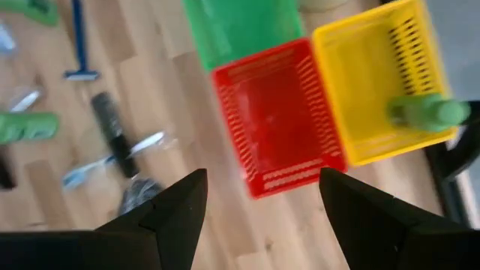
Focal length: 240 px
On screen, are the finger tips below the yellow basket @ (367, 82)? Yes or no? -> yes
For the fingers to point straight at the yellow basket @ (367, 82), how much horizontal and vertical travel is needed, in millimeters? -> right by 145 mm, up by 9 mm
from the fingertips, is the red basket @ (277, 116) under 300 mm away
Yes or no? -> yes
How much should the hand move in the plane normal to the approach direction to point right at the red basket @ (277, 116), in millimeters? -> right by 32 mm, down by 35 mm
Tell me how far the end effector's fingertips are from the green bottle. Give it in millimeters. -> roughly 207 mm
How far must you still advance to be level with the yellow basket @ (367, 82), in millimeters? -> roughly 215 mm
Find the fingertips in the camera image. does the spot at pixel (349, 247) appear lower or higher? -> lower
